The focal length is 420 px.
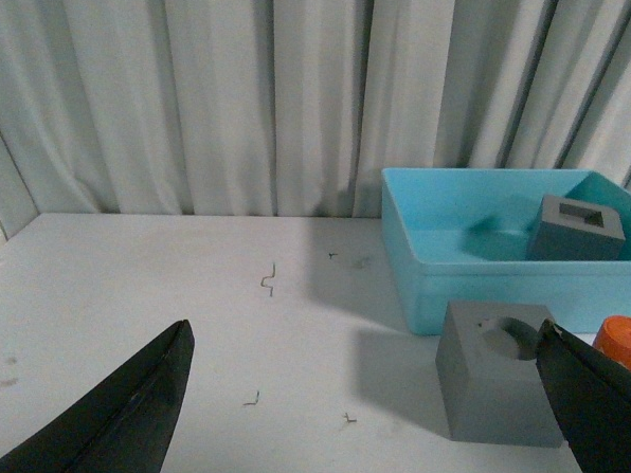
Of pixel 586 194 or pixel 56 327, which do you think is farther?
pixel 586 194

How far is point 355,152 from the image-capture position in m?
0.615

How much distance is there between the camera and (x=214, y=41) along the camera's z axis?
1.733 feet

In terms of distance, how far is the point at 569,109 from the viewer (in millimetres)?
575

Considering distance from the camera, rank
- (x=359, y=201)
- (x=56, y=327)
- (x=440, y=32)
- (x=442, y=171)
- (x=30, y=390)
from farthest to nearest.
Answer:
(x=359, y=201) > (x=442, y=171) > (x=440, y=32) > (x=56, y=327) > (x=30, y=390)

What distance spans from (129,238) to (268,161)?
0.763 ft

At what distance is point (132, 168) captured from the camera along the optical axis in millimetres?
628

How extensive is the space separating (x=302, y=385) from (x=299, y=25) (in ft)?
1.353

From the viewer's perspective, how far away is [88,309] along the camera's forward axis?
0.494 meters

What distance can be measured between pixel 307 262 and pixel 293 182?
0.139m

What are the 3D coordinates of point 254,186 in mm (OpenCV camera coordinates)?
(-93, -76, 650)

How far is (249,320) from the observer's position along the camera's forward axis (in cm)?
48.1

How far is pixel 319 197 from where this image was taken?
2.180ft

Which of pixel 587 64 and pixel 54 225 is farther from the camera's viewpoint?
pixel 54 225

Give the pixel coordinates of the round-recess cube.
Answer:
[500,373]

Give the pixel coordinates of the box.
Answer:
(461,273)

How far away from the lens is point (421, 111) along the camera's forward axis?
0.572 m

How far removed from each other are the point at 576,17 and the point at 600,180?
0.220 m

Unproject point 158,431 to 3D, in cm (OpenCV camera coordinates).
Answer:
(-3.1, 3.9, 8.3)
